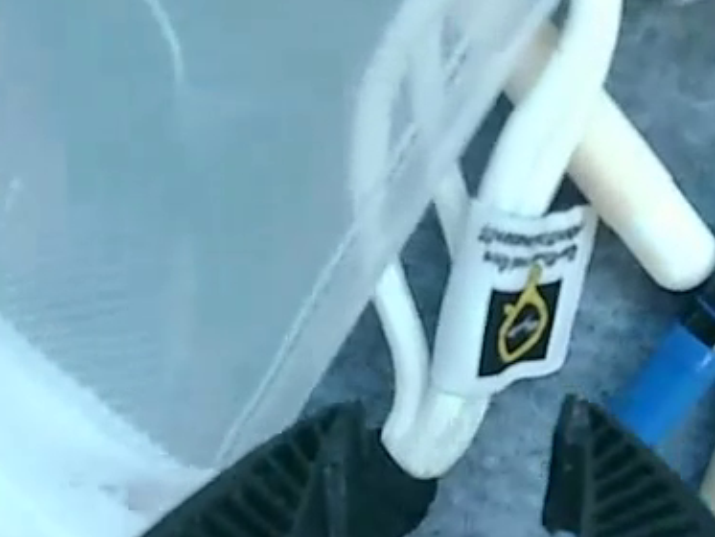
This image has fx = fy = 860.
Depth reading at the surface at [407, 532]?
The surface at [407, 532] sits about 15.1 cm away.
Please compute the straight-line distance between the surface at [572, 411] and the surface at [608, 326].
I get 2.9 cm.
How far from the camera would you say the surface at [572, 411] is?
Around 11.3 cm.
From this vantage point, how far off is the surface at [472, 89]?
13.3 cm, roughly.
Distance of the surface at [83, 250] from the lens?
15.4 cm from the camera.
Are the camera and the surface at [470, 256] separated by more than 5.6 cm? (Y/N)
Y
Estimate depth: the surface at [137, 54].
Maybe 14.7 cm.
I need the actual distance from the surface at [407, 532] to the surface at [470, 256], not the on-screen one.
Roughly 5.3 cm in a straight line.
